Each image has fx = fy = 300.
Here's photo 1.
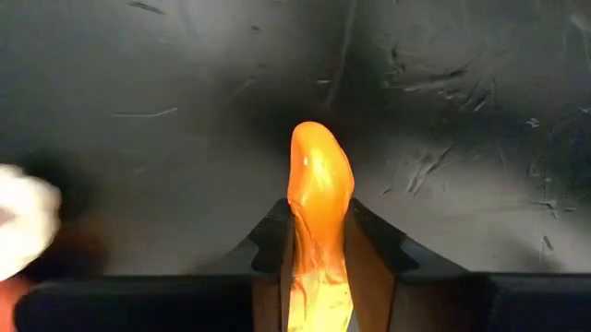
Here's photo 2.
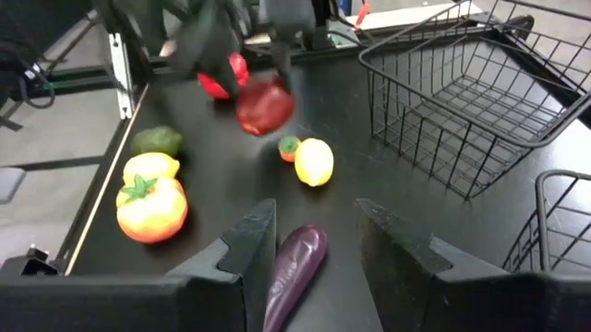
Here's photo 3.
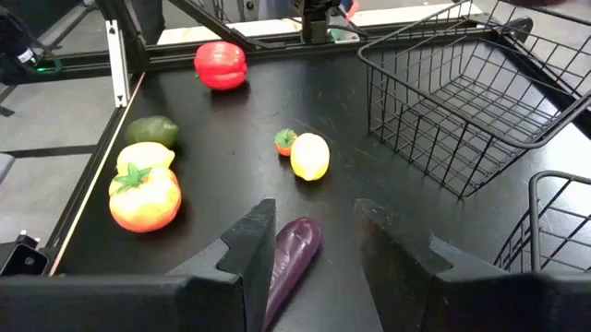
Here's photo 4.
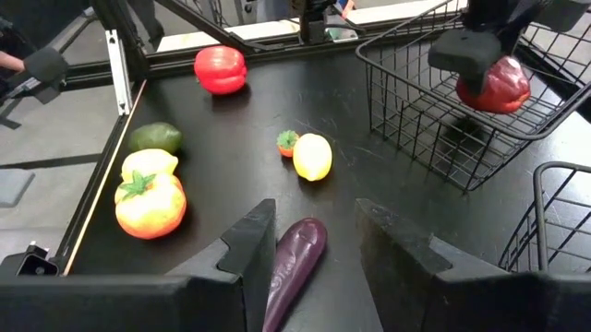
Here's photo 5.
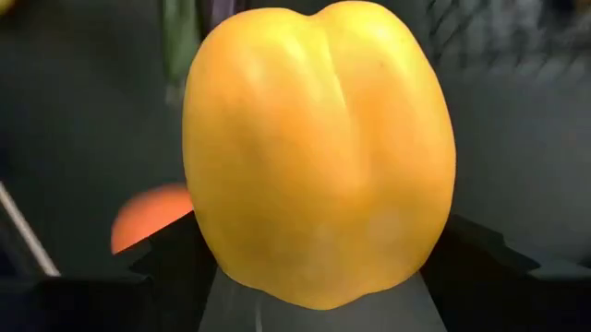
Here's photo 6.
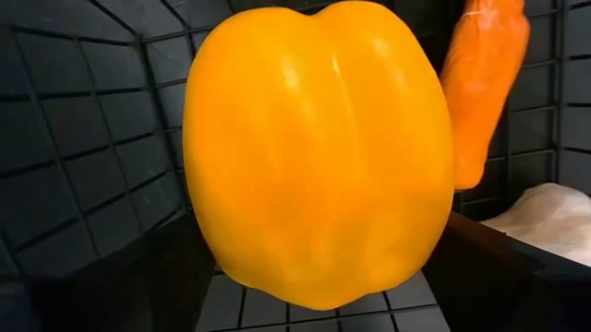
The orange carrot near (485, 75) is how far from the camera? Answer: about 13 cm
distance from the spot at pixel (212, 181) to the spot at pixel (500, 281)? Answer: about 7 cm
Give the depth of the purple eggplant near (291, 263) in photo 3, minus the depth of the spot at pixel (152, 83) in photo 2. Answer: -33 cm
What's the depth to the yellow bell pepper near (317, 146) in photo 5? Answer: about 7 cm
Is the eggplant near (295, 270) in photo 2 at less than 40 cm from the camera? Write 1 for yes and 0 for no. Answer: 1
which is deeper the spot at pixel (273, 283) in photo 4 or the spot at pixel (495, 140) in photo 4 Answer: the spot at pixel (495, 140) in photo 4
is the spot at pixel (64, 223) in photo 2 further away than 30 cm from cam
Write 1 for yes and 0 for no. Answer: 1
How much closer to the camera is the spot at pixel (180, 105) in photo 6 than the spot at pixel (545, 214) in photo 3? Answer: 17 cm
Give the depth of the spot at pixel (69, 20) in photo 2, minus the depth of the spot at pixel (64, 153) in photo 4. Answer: 151 cm
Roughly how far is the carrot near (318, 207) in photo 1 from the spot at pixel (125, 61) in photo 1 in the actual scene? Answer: about 10 cm
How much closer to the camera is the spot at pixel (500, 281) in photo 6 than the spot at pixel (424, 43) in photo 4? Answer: 53 cm
